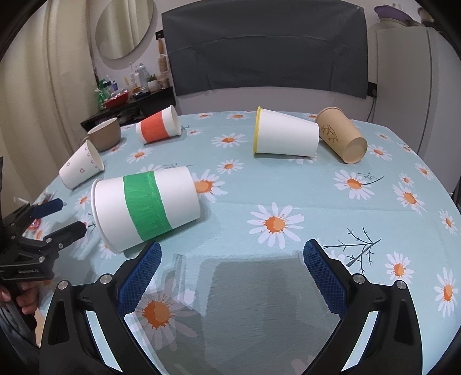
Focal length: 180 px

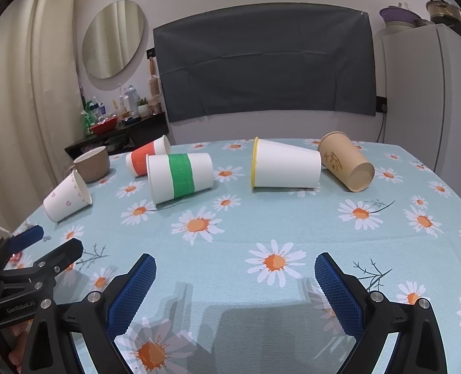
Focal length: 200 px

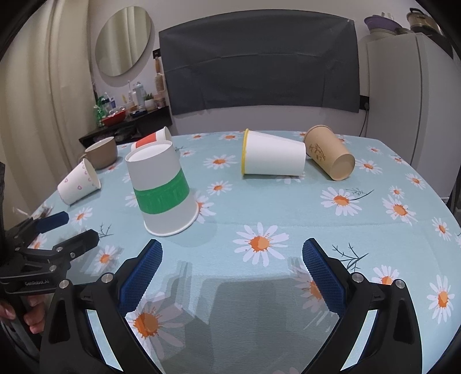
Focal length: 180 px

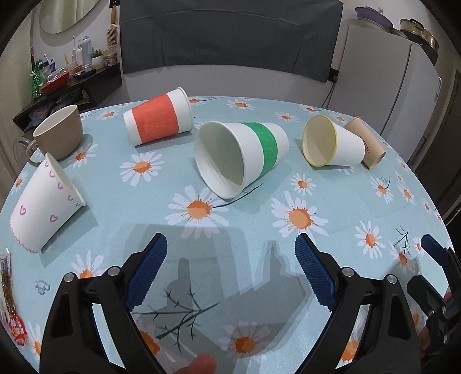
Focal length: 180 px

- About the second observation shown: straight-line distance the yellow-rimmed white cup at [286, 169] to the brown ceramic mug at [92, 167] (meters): 0.437
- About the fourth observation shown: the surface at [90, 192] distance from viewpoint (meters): 0.167
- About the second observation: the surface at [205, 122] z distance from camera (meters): 1.047
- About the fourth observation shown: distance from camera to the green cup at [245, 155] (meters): 0.140
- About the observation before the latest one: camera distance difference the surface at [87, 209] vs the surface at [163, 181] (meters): 0.085
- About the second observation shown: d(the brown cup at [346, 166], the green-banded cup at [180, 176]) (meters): 0.227
